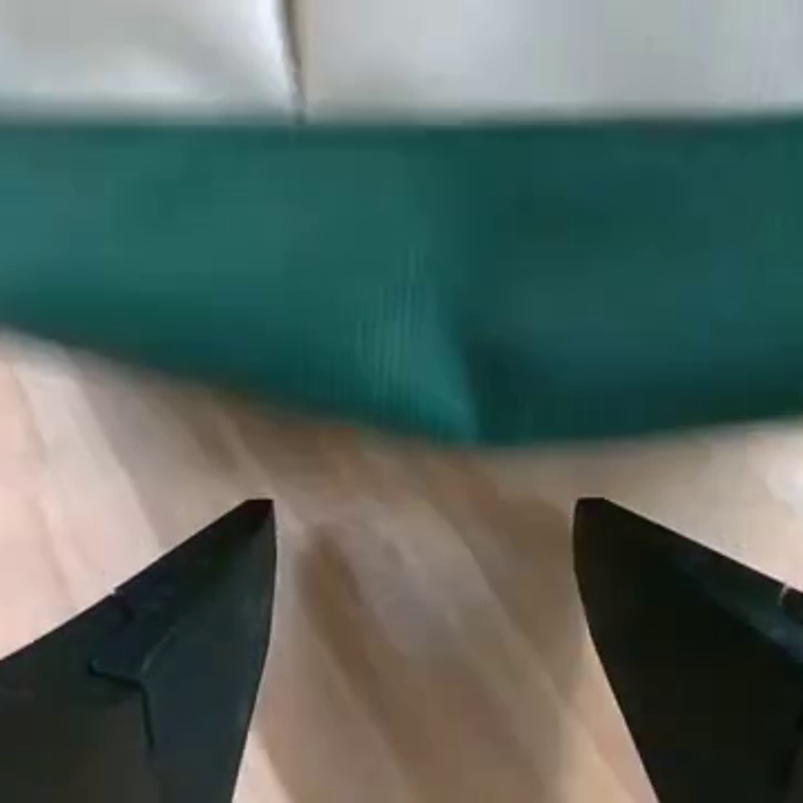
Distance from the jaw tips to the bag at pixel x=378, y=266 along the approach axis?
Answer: 2.4 centimeters
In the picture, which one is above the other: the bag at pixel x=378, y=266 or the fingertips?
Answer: the bag at pixel x=378, y=266
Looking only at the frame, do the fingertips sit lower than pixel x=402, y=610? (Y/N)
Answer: N
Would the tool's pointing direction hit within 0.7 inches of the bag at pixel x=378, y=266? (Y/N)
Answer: N
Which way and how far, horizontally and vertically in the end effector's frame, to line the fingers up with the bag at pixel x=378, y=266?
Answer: 0.9 centimeters left and 3.4 centimeters up
